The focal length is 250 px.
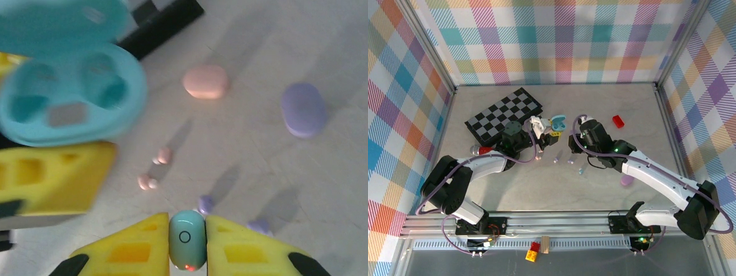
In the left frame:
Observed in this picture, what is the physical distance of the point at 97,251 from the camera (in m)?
0.065

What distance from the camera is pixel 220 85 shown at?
1.013 ft

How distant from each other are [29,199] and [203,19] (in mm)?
374

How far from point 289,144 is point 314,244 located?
0.104 metres

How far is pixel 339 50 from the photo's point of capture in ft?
0.939

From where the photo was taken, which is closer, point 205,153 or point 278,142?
point 278,142

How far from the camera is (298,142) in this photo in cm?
27.3

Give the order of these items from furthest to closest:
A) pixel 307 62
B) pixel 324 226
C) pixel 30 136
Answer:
pixel 307 62
pixel 324 226
pixel 30 136

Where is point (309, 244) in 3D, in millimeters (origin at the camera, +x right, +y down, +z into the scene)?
(124, 105, 241)

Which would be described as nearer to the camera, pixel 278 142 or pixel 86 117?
pixel 86 117

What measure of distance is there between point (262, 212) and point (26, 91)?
24.6cm

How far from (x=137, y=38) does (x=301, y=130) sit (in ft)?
0.894

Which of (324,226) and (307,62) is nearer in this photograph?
(324,226)

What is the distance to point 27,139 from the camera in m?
0.090

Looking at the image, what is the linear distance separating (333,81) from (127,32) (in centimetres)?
29.8

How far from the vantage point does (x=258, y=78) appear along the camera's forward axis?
31.6cm

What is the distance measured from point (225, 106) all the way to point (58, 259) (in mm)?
324

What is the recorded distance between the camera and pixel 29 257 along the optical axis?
376 mm

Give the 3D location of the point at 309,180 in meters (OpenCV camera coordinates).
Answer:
(0.133, 0.044, 0.258)

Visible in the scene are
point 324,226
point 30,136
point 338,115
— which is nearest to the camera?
point 30,136

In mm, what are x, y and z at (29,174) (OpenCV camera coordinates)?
(-59, 14, 92)

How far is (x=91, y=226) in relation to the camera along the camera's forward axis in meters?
0.349

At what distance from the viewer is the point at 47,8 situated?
8.6 centimetres
